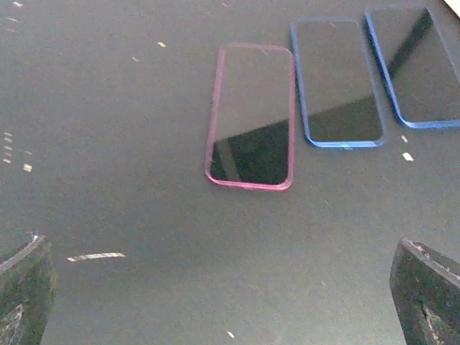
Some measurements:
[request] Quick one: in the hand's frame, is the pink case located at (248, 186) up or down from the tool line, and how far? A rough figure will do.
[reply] Down 100 mm
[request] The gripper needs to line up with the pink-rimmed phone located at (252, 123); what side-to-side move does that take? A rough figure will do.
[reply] Right 25 mm
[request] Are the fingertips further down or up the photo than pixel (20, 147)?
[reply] Down
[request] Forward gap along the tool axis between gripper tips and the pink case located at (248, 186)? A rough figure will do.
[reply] Approximately 188 mm
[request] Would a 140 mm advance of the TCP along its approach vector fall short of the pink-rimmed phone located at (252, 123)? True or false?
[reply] True
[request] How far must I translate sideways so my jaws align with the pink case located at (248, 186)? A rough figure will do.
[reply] Right 20 mm
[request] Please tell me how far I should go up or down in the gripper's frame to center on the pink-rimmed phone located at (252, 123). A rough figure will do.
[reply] Down 65 mm
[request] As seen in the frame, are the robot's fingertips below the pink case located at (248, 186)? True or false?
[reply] True
